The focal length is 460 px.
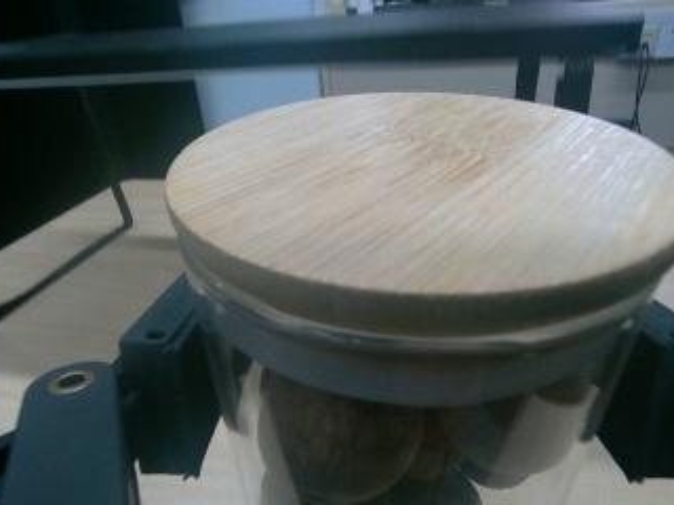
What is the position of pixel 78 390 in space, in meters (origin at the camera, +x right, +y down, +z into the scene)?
(-0.037, 0.020, 0.066)

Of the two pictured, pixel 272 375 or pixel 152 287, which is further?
pixel 152 287

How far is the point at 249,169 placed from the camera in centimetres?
7.1

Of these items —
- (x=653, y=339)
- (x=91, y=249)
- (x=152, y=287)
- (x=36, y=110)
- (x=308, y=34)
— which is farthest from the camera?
(x=36, y=110)

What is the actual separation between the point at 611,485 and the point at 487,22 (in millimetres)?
238

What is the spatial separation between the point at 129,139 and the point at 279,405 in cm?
185.9

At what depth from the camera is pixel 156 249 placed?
1.684 ft

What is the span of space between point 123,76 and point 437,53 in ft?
0.542

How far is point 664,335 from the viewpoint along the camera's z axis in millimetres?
71

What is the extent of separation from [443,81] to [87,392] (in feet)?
5.230

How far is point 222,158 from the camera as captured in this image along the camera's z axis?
0.075 m

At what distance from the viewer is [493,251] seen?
5.1 cm

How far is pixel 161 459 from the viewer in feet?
0.256

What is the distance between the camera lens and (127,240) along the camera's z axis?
538 millimetres

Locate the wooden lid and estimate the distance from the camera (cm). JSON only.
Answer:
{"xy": [432, 211], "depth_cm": 5.9}

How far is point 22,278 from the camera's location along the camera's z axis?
0.481 m

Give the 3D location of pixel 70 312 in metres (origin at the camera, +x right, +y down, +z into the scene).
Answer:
(-0.240, 0.054, 0.418)

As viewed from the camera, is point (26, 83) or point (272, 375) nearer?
point (272, 375)
